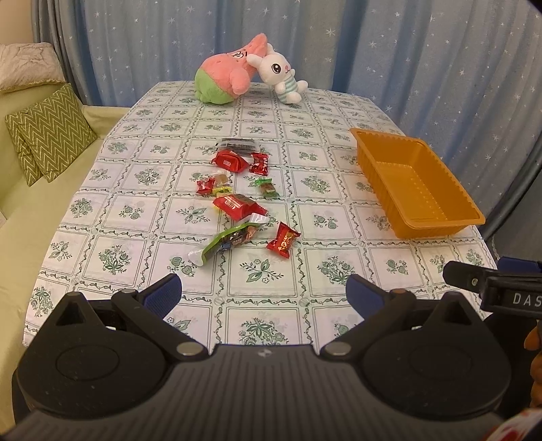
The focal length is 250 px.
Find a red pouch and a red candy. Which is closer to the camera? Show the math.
Red pouch: pixel (229, 160), depth ≈ 43.8 cm
Red candy: pixel (283, 240), depth ≈ 33.3 cm
Depths: 33.3 < 43.8
Closer to the camera: red candy
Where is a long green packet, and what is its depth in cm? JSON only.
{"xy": [228, 241], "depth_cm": 31.5}
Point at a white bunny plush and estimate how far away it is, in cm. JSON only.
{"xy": [281, 76], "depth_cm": 61.1}
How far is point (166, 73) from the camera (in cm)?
94.0
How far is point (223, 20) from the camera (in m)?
0.796
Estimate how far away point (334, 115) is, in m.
0.658
